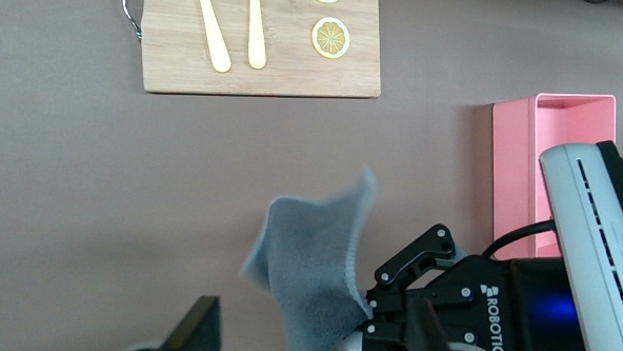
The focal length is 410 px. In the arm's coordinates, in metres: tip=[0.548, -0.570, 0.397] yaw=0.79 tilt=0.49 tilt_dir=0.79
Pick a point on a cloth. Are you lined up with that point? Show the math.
Cloth: at (310, 291)
Going straight down, the gripper lands at: (181, 184)
Offset right in the image ≈ 0.020 m
Offset up in the image ≈ -0.014 m
Image right, in the arm's axes = (cos(yaw), sin(yaw)) = (cos(0.79), sin(0.79)) = (0.704, 0.710)
Image up, in the arm's axes = (-sin(yaw), cos(yaw)) = (-0.710, 0.704)
Move = offset right * image right + offset up * image up = 0.020 * (0.704, 0.710) + (-0.014) * (-0.710, 0.704) = (0.024, 0.004) m
Target = tip + move = (0.548, -0.570) + (0.024, 0.004) = (0.572, -0.566) m
Length of the move = sqrt(0.024^2 + 0.004^2) = 0.024 m
Lined up (within 0.02 m)? 0.024 >= 0.02, so no
